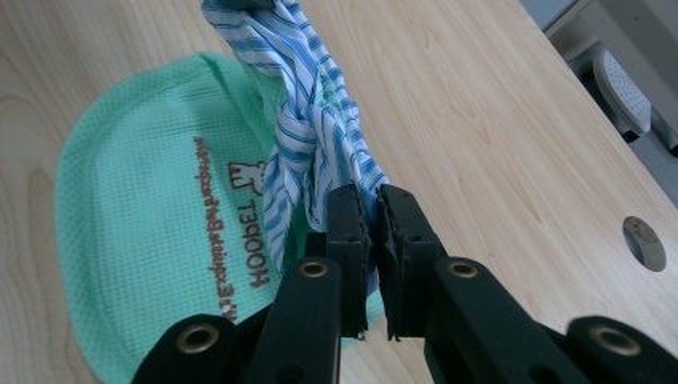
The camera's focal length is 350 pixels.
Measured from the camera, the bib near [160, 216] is 17 cm away.
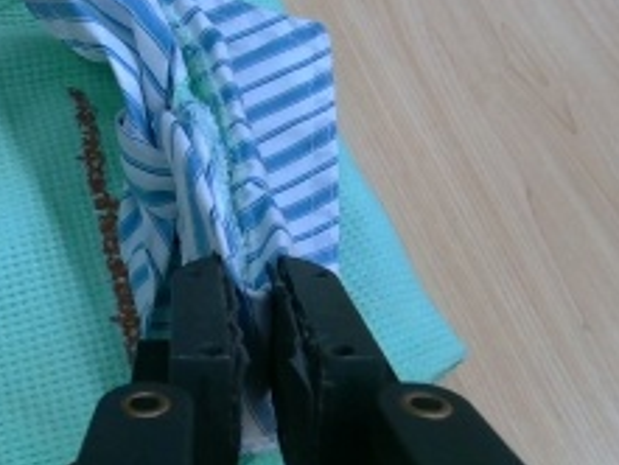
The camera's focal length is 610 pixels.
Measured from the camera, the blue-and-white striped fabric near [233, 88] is 13 cm away.
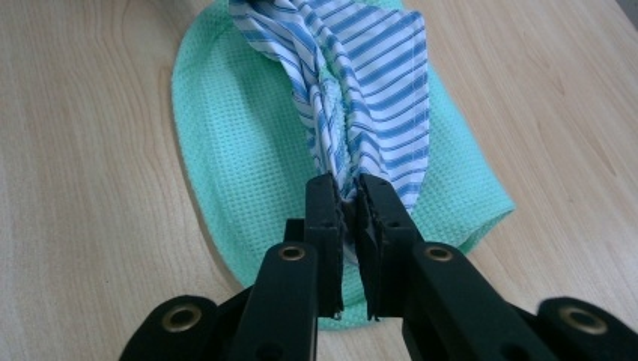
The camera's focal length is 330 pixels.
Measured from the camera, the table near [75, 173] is 12 cm away.
